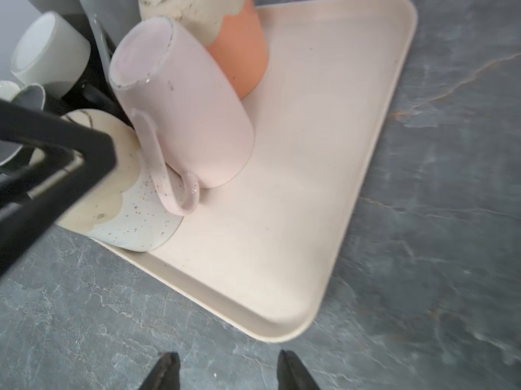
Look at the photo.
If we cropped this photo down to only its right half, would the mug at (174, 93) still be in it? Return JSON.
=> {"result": "no"}
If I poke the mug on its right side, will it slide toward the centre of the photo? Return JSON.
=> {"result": "no"}
